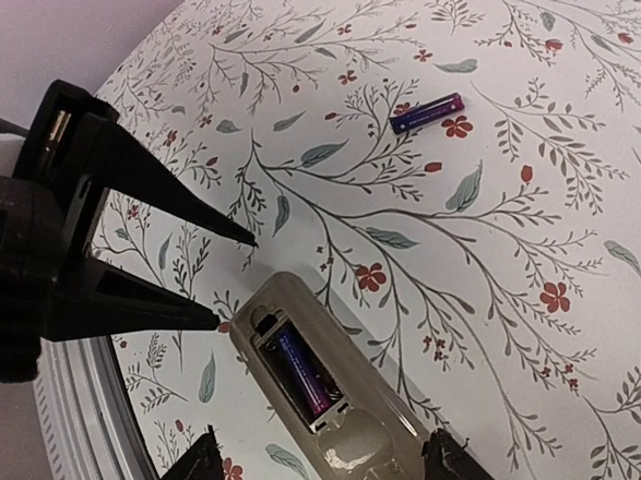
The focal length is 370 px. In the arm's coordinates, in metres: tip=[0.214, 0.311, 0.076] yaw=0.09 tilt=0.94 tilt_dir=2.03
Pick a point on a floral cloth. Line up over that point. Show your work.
Floral cloth: at (482, 246)
Spot straight below the gripper: (377, 436)
Gap right in the image ~ 0.050 m
Gap up in the image ~ 0.079 m
Image right, in the arm's axes = (cos(yaw), sin(yaw)) = (cos(0.09), sin(0.09)) = (0.996, 0.090)
Image up, in the arm's axes = (-sin(yaw), cos(yaw)) = (-0.090, 0.996)
Move = gap right * image right + gap up * image up = 0.050 * (0.996, 0.090) + 0.079 * (-0.090, 0.996) = (0.043, 0.083) m
Target = tip + move = (0.214, 0.311) + (0.043, 0.083) = (0.257, 0.394) m
Distance to move = sqrt(0.043**2 + 0.083**2) = 0.093 m
Already lined up (within 0.02 m)? 0.093 >= 0.02, so no
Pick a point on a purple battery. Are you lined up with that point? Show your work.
Purple battery: at (289, 343)
Spot straight below the gripper: (377, 436)
Gap right in the image ~ -0.039 m
Gap up in the image ~ 0.043 m
Image right, in the arm's axes = (cos(yaw), sin(yaw)) = (cos(0.09), sin(0.09)) = (0.996, 0.090)
Image up, in the arm's axes = (-sin(yaw), cos(yaw)) = (-0.090, 0.996)
Move = gap right * image right + gap up * image up = -0.039 * (0.996, 0.090) + 0.043 * (-0.090, 0.996) = (-0.043, 0.039) m
Target = tip + move = (0.214, 0.311) + (-0.043, 0.039) = (0.171, 0.350) m
Distance to move = sqrt((-0.043)**2 + 0.039**2) = 0.058 m
Lined up (within 0.02 m)? 0.058 >= 0.02, so no
